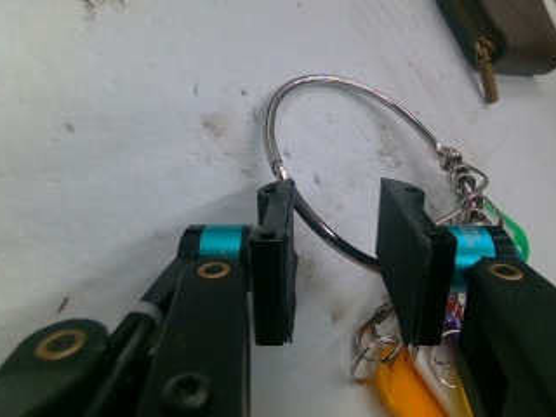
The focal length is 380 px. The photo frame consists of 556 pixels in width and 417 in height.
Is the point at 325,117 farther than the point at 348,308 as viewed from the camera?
Yes

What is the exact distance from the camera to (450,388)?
119 millimetres

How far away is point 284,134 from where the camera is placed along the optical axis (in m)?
0.132

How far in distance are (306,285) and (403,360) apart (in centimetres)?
4.0

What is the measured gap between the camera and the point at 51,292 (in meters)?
0.084

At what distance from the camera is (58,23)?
0.350 ft

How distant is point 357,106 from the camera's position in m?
0.157

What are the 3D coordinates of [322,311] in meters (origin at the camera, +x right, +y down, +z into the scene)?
(0.014, 0.032, 0.115)

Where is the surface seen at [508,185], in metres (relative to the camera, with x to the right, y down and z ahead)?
(0.127, -0.013, 0.199)

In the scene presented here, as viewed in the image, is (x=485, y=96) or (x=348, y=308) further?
(x=485, y=96)

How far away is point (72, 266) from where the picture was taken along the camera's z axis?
8.8cm

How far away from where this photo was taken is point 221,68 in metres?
0.129

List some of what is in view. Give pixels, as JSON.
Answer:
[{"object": "key ring", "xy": [344, 112]}]

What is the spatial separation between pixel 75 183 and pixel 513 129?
0.800 feet

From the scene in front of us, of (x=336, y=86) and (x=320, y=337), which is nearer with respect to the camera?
(x=320, y=337)

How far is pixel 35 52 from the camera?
101mm

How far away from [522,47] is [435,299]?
0.223 metres

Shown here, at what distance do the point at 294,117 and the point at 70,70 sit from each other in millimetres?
70
